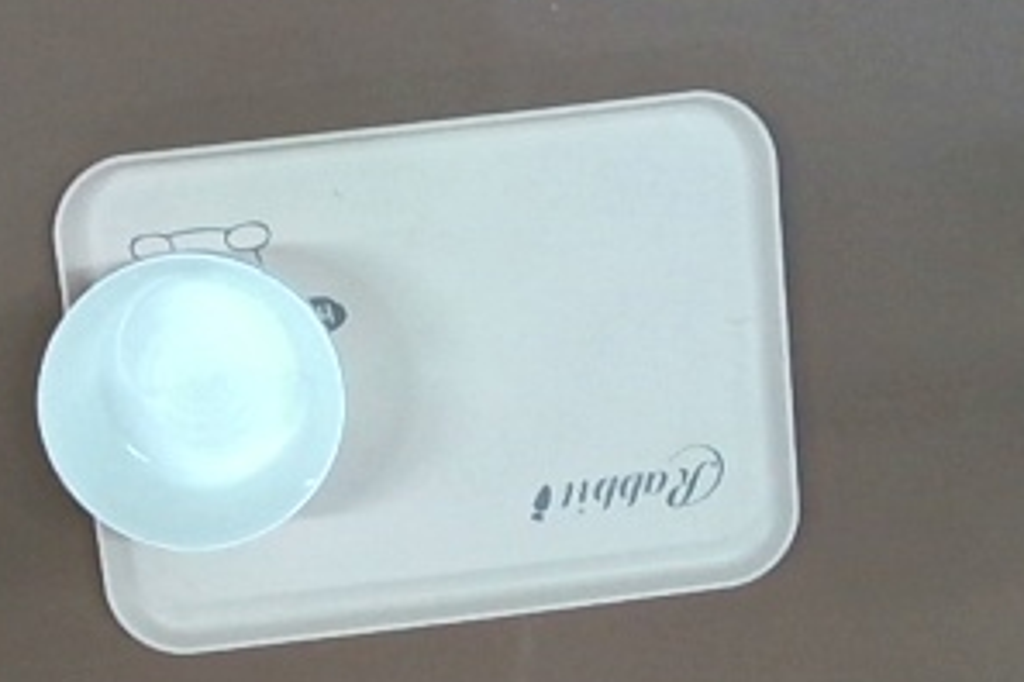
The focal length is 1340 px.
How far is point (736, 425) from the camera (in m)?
0.589
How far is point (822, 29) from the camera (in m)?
0.568
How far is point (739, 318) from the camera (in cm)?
58.2
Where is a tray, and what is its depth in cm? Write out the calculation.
Location: (549, 284)
Edges: (407, 128), (461, 617)
Span in pixels = sqrt((461 - 407)**2 + (617 - 128)**2) = 492 px
True span ~ 22.0 cm
Depth = focal length * true span / span in pixels = 1340 * 22.0 / 492 = 59.9 cm
